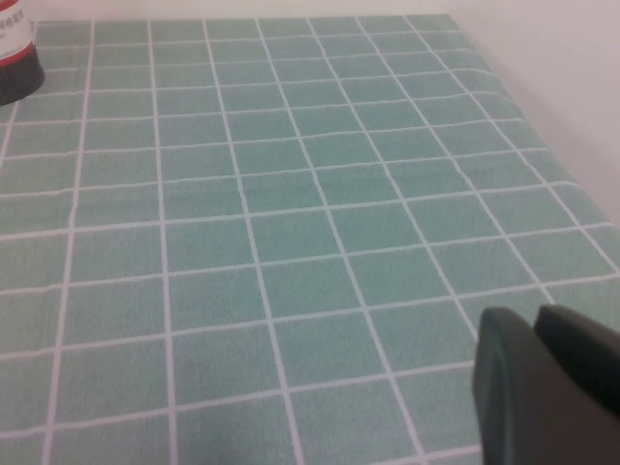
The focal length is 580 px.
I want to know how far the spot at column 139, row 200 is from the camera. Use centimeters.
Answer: Estimated at 31.1 cm.
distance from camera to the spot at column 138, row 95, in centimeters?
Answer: The camera is 39.4 cm from the spot at column 138, row 95.
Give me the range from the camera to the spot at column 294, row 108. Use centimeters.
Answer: Somewhere near 39.2 cm.
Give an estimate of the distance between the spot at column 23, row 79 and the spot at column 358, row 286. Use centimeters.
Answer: Roughly 26.9 cm in a straight line.
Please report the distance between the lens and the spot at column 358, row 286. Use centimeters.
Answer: I'd say 27.1 cm.
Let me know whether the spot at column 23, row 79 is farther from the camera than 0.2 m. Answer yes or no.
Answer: Yes
